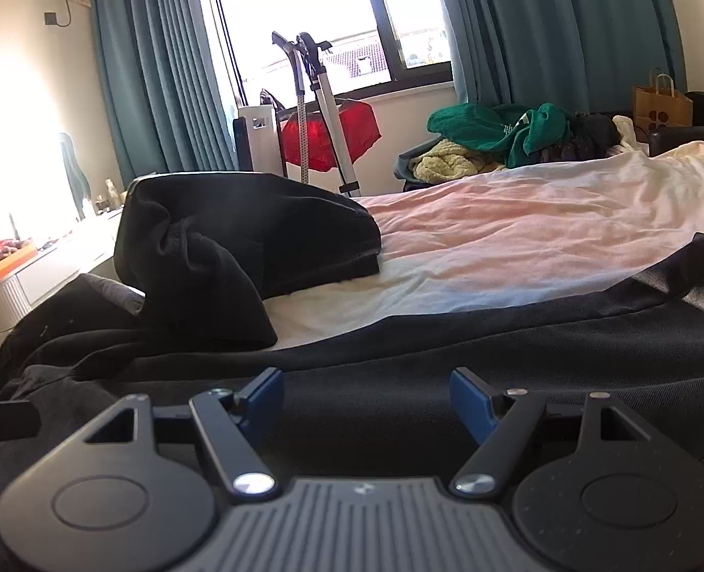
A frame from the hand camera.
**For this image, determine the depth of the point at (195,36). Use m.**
about 1.51 m

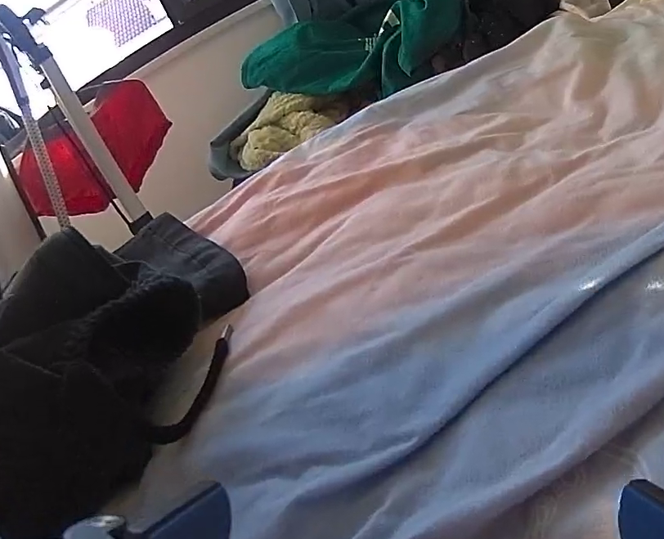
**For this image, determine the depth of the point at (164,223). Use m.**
about 0.62 m

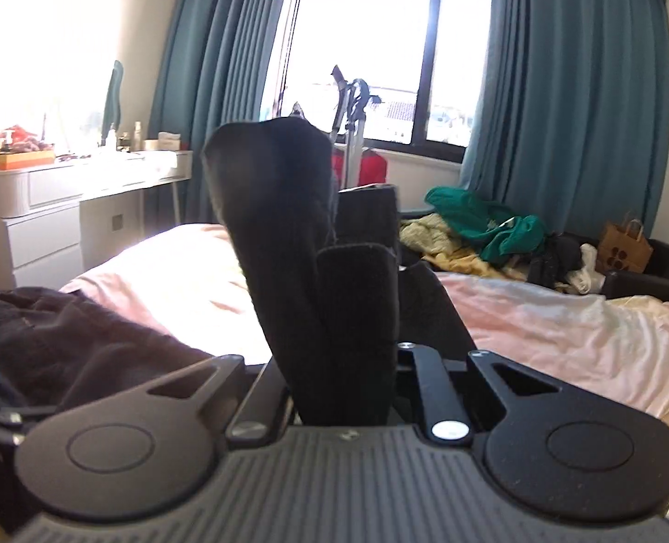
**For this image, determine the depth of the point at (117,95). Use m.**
about 1.41 m

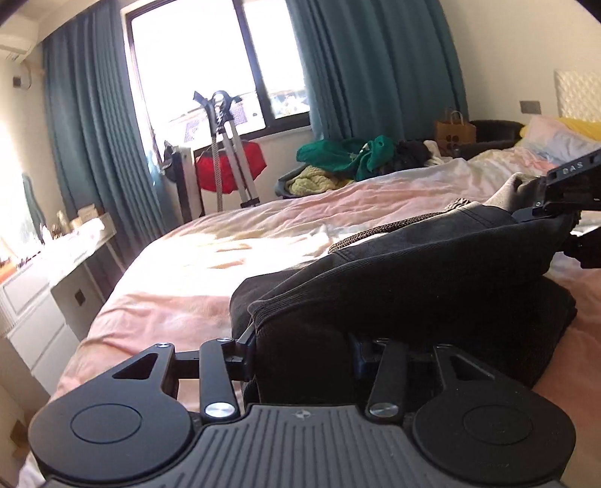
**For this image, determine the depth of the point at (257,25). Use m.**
about 1.47 m

